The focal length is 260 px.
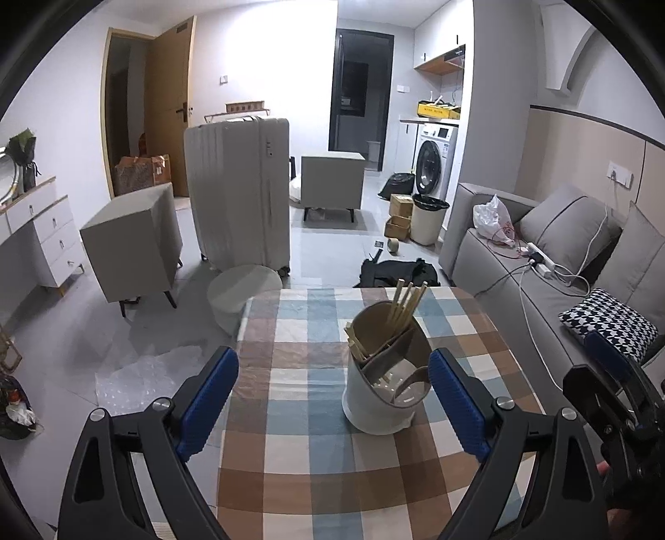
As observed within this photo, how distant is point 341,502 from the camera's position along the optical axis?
0.245 metres

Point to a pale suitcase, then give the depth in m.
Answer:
[239, 195], 0.846 m

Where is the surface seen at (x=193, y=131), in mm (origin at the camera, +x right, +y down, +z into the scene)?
(-575, -635, 813)

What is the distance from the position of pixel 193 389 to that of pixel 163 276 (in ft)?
3.355

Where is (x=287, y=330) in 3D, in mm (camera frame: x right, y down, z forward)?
(-87, 94, 500)

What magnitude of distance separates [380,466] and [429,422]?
110 millimetres

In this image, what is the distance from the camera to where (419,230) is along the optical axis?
5.197 ft

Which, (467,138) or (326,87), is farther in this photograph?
(326,87)

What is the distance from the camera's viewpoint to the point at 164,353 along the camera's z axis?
79.3cm

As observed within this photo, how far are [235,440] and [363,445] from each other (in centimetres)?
18.8

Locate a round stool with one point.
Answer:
(242,291)

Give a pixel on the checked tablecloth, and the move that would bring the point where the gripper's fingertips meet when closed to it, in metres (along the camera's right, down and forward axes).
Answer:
(311, 456), offset (-0.028, 0.209, 0.171)

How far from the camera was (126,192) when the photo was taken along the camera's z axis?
1689 millimetres

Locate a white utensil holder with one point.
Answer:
[383, 398]

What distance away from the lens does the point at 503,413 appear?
61mm

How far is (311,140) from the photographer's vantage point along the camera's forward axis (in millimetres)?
2462

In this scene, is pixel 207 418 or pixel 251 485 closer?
pixel 207 418

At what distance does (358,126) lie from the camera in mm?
3088

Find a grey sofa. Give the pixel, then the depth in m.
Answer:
(540, 282), 0.704 m

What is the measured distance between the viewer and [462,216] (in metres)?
1.081

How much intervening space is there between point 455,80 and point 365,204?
205.0cm

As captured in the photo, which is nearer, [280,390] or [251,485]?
[251,485]
